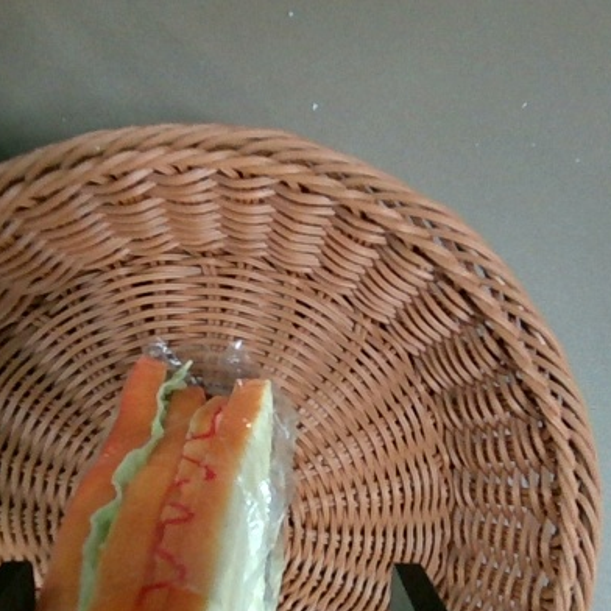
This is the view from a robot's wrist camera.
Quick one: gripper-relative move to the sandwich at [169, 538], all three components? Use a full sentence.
In the tool frame, the sandwich at [169, 538] is offset from the fingertips by 1.2 cm left, 1.5 cm up and 0.9 cm back.
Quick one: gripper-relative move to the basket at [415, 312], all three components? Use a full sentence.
In the tool frame, the basket at [415, 312] is offset from the fingertips by 7.0 cm right, 6.7 cm up and 7.5 cm forward.
